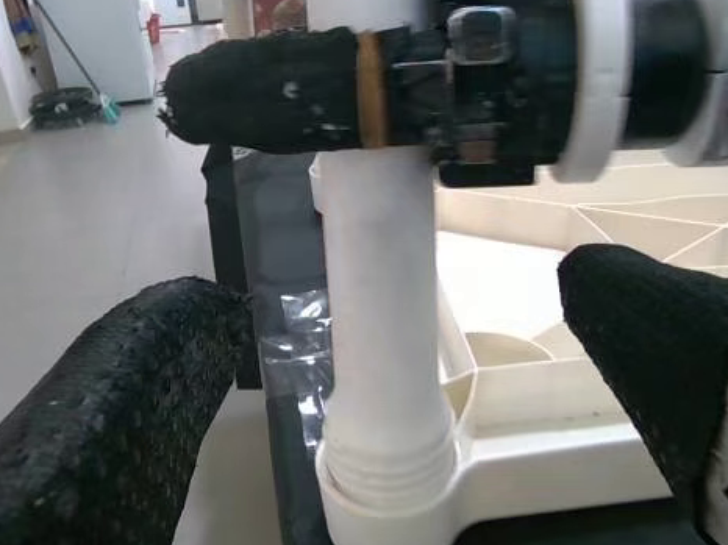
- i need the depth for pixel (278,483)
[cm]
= 28.7
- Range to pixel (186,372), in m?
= 0.082
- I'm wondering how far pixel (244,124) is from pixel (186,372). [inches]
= 3.4
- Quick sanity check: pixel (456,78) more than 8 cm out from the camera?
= Yes.
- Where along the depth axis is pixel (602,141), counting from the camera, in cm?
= 14.7
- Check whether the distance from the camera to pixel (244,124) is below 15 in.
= Yes.
